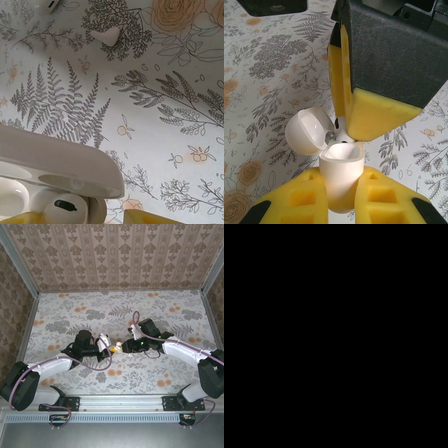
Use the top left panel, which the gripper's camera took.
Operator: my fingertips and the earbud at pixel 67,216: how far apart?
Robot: 0.013 metres
